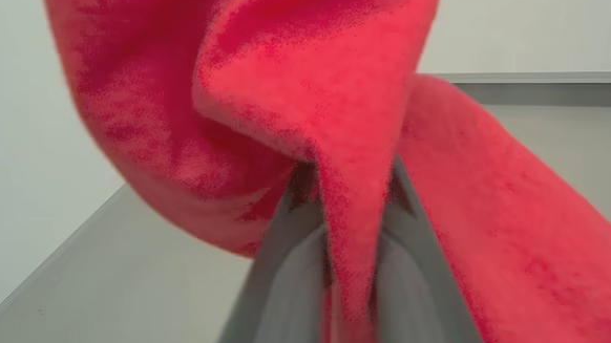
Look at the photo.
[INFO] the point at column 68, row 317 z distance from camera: 86 centimetres.
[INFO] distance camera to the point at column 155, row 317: 79 centimetres.
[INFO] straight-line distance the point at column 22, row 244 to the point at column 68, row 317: 14 centimetres.
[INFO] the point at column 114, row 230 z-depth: 99 centimetres.
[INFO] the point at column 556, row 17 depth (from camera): 72 centimetres.
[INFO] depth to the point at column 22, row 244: 81 centimetres.
